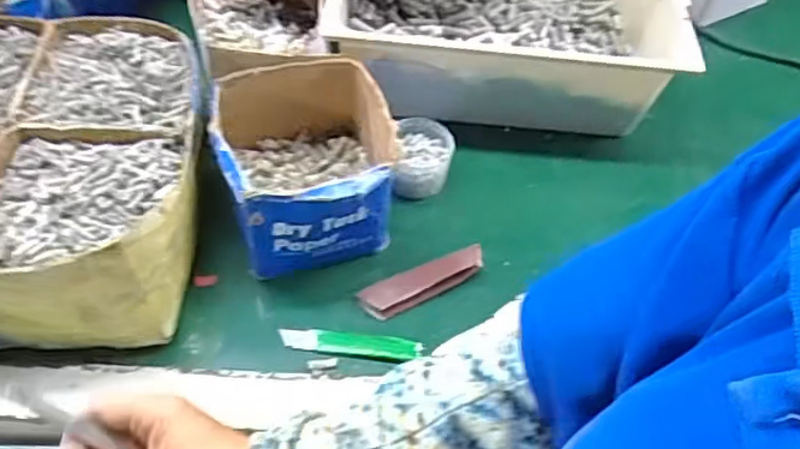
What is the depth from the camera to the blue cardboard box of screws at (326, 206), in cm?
62.7
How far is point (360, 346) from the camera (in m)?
0.59
